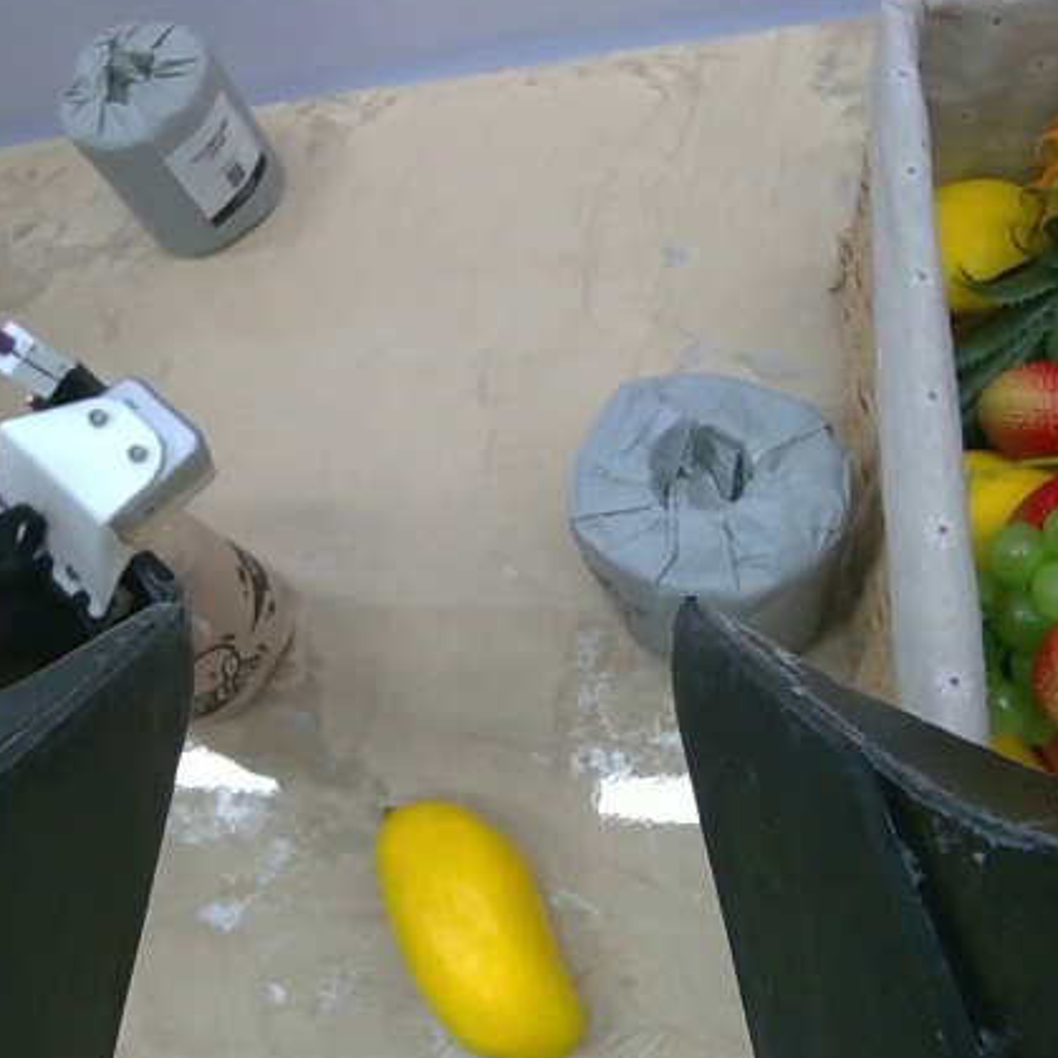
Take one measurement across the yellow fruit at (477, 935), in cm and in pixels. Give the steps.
Real span ≈ 6.2 cm
Edges: (407, 962), (544, 910)
Apparent span = √((544 − 407)² + (962 − 910)²) = 147 px
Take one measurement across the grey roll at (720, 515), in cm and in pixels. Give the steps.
Real span ≈ 10.7 cm
Edges: (571, 515), (849, 515)
Apparent span = 849 − 571 = 278 px
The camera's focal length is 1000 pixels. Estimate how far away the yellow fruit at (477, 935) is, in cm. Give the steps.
Depth = focal length × real span ÷ apparent span = 1000 × 6.2 ÷ 147 = 42.2 cm
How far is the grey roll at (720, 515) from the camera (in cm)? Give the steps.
Depth = focal length × real span ÷ apparent span = 1000 × 10.7 ÷ 278 = 38.5 cm
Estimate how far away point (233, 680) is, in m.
0.504
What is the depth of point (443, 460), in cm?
57.0
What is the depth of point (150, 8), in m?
0.699
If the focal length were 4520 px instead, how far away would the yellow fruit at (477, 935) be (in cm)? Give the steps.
Depth = focal length × real span ÷ apparent span = 4520 × 6.2 ÷ 147 = 190.6 cm
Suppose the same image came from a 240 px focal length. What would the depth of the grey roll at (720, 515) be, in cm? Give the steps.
Depth = focal length × real span ÷ apparent span = 240 × 10.7 ÷ 278 = 9.2 cm
